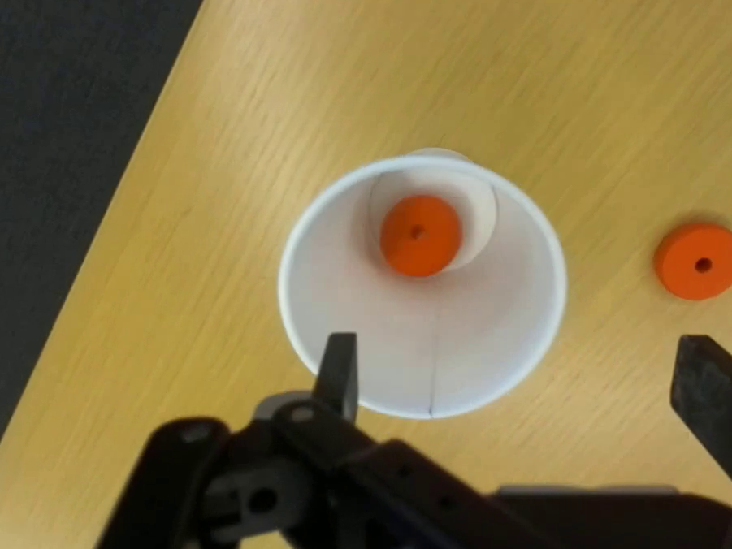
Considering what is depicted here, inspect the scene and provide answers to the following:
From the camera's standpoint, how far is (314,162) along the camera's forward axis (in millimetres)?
284

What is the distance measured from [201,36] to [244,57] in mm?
20

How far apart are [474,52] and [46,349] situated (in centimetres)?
28.0

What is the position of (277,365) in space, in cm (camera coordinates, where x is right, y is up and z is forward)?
(-4.8, -5.0, 33.2)

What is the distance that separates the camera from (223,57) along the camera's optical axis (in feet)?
0.893

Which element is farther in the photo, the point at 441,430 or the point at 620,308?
the point at 441,430

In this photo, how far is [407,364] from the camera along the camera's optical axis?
220 mm

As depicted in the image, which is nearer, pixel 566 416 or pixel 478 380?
pixel 478 380

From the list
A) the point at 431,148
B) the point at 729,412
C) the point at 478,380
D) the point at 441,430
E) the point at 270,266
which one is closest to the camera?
the point at 729,412

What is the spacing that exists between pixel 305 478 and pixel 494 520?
0.134ft

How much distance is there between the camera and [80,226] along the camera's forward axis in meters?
1.205

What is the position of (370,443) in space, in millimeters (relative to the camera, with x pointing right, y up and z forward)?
(1, -29, 103)

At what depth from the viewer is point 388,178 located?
0.273 metres

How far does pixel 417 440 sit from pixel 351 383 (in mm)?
217

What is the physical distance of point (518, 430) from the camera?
32.6 centimetres

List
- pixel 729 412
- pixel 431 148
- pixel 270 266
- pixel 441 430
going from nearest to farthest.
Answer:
pixel 729 412, pixel 431 148, pixel 270 266, pixel 441 430

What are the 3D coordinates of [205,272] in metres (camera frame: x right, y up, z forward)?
(-0.082, 0.001, 0.315)

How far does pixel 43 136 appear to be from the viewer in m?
1.146

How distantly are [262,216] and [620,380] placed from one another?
0.203 m

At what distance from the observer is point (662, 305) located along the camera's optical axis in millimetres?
284

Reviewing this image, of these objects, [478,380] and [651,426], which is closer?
[478,380]

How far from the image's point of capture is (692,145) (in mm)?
253

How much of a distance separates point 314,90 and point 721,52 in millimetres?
174
